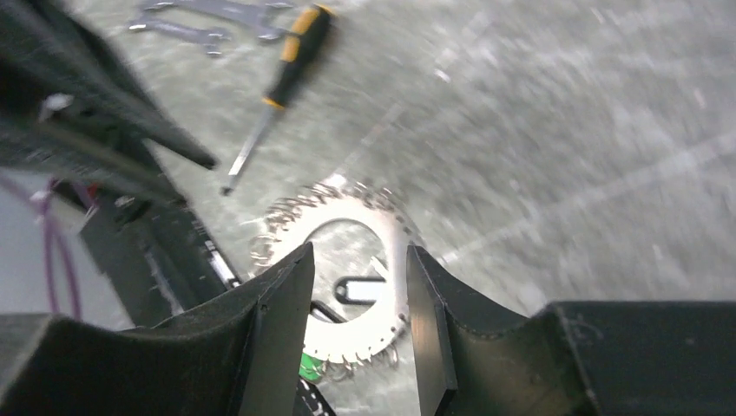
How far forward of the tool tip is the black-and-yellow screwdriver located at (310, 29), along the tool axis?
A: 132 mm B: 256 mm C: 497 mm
B
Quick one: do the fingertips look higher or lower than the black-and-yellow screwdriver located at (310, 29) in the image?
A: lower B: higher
A
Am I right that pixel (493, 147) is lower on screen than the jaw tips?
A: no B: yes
A
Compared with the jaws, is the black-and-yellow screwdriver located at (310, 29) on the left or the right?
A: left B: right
A
